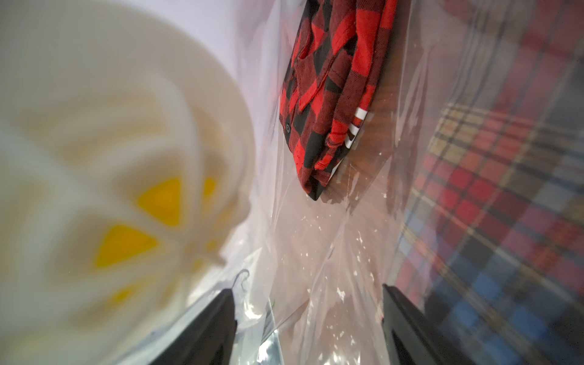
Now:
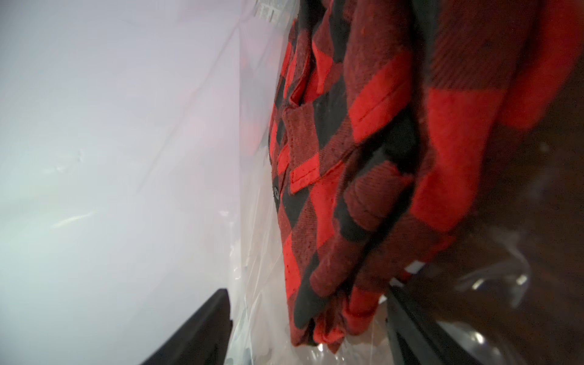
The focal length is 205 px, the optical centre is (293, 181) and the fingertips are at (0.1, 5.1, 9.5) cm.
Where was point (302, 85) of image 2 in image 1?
[305, 50]
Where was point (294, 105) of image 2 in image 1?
[301, 59]
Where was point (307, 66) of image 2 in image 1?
[309, 38]
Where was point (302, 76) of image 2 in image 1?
[305, 45]
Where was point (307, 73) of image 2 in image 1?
[308, 43]
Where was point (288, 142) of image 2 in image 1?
[298, 83]
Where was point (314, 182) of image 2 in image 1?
[314, 96]
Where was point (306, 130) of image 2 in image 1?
[309, 70]
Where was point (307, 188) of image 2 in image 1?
[309, 103]
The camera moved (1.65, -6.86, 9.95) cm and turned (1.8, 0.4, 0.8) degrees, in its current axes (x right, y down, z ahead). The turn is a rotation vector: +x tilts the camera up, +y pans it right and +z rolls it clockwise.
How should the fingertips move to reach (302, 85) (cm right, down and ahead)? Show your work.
Match in image 1: (305, 50)
Lens distortion: small, but non-square pixels can throw off triangulation
Depth by eye ≈ 15.6 cm
Right of the camera ≈ 0.7 cm
Down from the camera ≈ -6.8 cm
From the fingertips = (right, down, depth) − fingertips = (0.7, -6.8, 15.6) − (0.1, 5.1, 9.5) = (0.6, -11.9, 6.1) cm
Would the fingertips close on that exact spot? no
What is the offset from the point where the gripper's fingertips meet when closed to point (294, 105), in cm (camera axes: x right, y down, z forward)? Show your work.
Match in image 1: (301, 59)
Lens distortion: small, but non-square pixels can throw off triangulation
Depth by eye ≈ 15.5 cm
Right of the camera ≈ 0.1 cm
Down from the camera ≈ -5.4 cm
From the fingertips = (right, down, depth) − fingertips = (0.1, -5.4, 15.5) − (0.1, 5.1, 9.5) = (0.0, -10.5, 6.0) cm
Would the fingertips close on that exact spot? no
